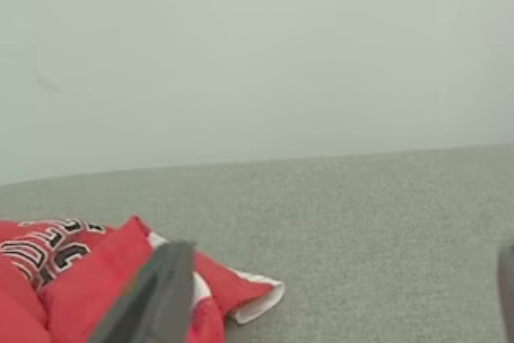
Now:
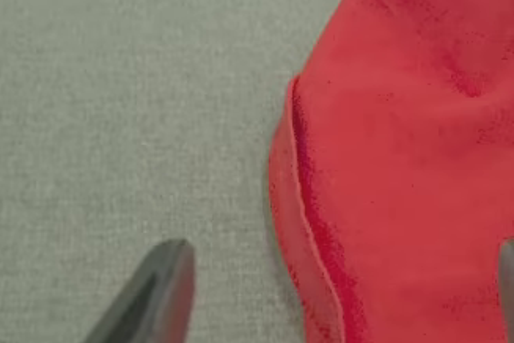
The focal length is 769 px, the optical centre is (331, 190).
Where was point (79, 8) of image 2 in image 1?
[361, 255]
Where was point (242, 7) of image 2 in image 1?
[496, 237]
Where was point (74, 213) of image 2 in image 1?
out of view
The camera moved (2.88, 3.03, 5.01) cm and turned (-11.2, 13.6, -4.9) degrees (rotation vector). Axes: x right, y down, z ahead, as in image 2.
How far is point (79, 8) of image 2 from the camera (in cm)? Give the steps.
Match in image 1: (361, 255)
Lens distortion: small
With the camera's turn undone = (361, 255) rotated by (11.2, -13.6, 4.9) degrees = (177, 98)
Shift in x = 177 - 79 = 98 px
Pixels from centre = 177 - 331 = -154 px
Depth = (focal length * move right - pixels from centre * move ahead) / shift = (769 * 2.88 - (-154) * 5.01) / 98 = (2214.72 - (-771.54)) / 98 = 2986.26 / 98 = 30.5 cm
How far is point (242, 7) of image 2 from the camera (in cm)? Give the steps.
Match in image 1: (496, 237)
Lens distortion: small
With the camera's turn undone = (496, 237) rotated by (11.2, -13.6, 4.9) degrees = (313, 92)
Shift in y = 92 - 7 = 85 px
Pixels from centre = 92 - 190 = -98 px
Depth = (focal length * move down - pixels from centre * move ahead) / shift = (769 * 3.03 - (-98) * 5.01) / 85 = (2330.07 - (-490.98)) / 85 = 2821.05 / 85 = 33.2 cm
